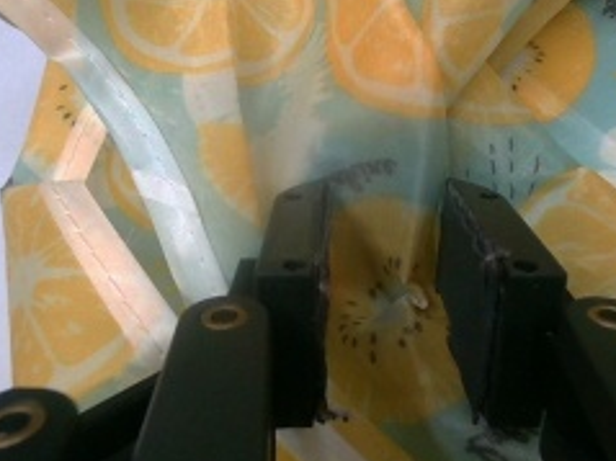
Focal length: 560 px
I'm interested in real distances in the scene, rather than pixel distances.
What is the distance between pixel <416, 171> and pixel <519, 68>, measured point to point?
0.048 m
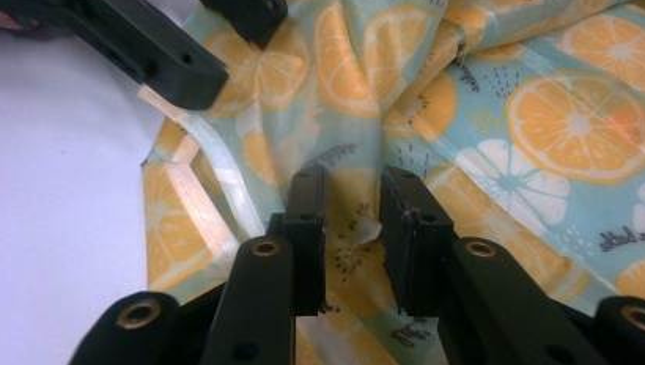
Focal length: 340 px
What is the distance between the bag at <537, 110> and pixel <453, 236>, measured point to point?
0.095 m
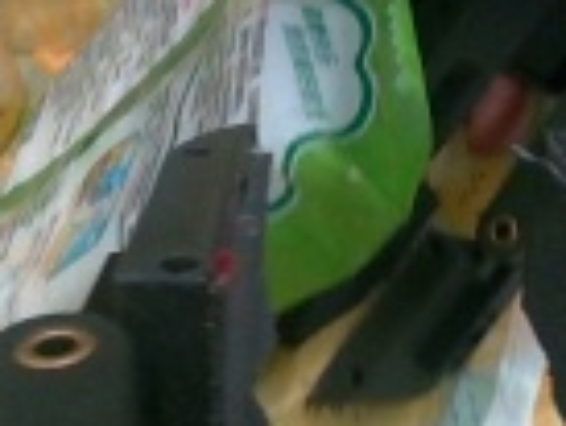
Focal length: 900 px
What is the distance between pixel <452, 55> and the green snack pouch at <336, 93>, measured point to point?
0.037 m
